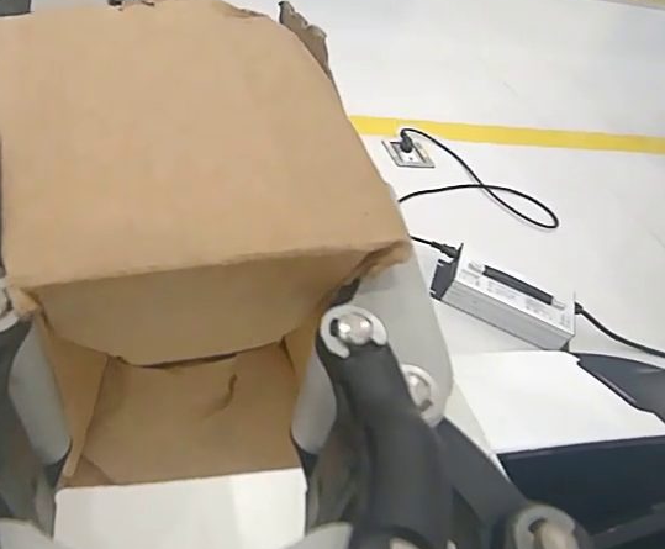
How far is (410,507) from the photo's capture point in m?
0.07

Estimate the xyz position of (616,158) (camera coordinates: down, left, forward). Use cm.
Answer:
(-37.6, -89.0, 209.4)

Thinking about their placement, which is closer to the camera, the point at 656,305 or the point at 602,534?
the point at 602,534

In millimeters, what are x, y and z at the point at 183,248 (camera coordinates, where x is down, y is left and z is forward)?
(-4, 23, 90)

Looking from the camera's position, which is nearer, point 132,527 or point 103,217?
point 103,217

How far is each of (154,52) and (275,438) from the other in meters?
0.08

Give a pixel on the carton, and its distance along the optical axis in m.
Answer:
(165, 142), 0.099 m

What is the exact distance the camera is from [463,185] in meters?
1.73

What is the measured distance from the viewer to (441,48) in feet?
7.77

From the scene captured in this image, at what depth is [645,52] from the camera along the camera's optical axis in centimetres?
293.9

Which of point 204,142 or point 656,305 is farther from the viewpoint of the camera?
point 656,305

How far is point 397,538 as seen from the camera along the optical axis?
71 mm

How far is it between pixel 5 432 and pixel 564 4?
3.61 m

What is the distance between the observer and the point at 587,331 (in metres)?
1.46

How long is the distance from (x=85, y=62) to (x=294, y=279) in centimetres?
6.0

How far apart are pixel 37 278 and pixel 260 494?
238 millimetres

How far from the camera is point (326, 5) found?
241.3 cm

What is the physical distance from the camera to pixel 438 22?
101.31 inches
